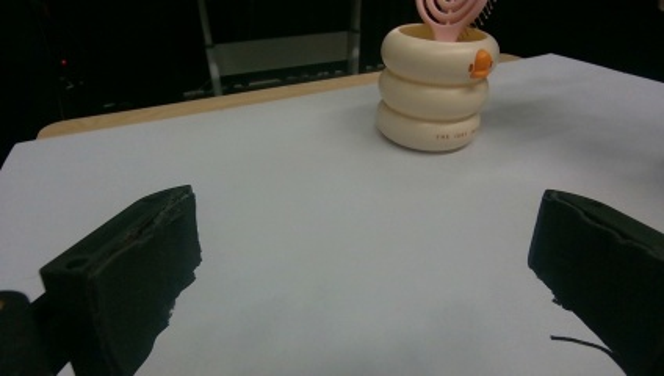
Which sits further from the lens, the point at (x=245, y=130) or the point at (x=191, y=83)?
the point at (x=191, y=83)
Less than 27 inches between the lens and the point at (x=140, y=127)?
yes
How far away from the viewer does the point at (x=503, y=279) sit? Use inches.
roughly 8.0 inches
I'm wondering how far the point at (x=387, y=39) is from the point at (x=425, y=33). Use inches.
roughly 2.1 inches
